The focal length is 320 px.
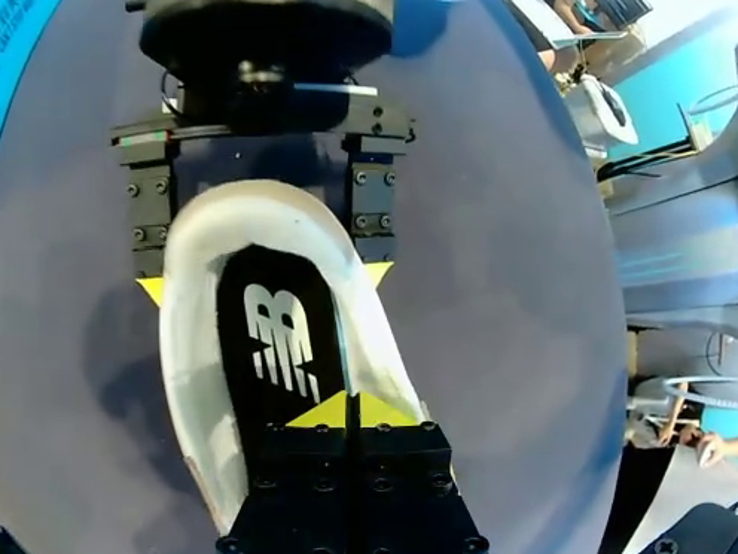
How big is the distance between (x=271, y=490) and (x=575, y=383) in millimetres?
311

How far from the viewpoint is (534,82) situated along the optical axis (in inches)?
11.71

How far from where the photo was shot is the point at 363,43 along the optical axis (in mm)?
62

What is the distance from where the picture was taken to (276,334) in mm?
137

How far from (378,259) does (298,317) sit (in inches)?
1.78

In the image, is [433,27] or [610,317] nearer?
[433,27]

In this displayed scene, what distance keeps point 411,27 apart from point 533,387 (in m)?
0.363

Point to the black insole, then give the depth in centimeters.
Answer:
(271,340), 13.7 centimeters

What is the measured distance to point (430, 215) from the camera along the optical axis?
0.722ft

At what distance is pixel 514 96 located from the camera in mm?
276

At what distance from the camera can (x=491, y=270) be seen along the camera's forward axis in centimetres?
23.3

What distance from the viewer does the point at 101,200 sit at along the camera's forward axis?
14.7 cm

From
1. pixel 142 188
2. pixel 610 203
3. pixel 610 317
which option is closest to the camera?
pixel 142 188

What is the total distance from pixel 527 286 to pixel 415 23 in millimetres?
285

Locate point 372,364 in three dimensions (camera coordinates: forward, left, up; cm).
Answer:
(10.8, -0.1, -3.1)

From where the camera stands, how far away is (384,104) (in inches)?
4.54

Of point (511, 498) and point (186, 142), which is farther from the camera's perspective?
point (511, 498)

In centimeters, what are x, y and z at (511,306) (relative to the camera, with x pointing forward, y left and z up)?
(23.6, -11.5, -2.4)
